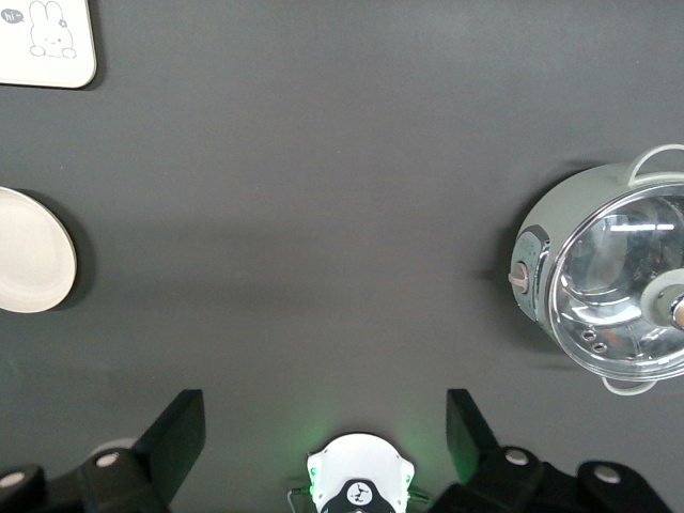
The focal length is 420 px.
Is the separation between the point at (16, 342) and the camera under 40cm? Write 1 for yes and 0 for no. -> 0
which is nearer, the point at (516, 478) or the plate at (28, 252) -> The point at (516, 478)
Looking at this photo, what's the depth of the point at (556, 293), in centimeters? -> 46.9cm
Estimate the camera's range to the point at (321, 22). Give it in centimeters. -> 50.1cm
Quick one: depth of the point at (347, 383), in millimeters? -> 685mm
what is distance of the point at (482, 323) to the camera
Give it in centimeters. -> 63.3cm
